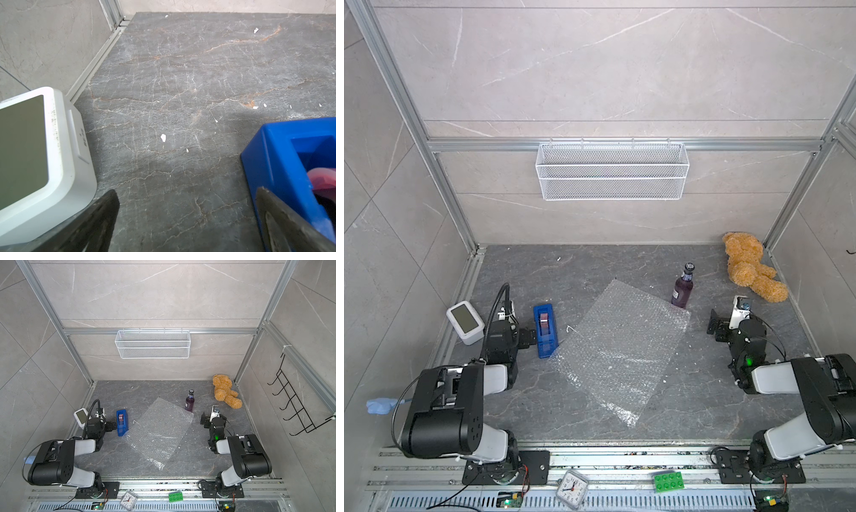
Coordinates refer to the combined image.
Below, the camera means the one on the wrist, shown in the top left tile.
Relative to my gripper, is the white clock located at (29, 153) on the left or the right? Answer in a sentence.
From the hand's current position, the white clock located at (29, 153) is to the left.
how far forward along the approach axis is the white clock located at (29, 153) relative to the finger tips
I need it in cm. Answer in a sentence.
Along the gripper's pointing direction, the white clock located at (29, 153) lies ahead of the fingertips by 3.9 centimeters.
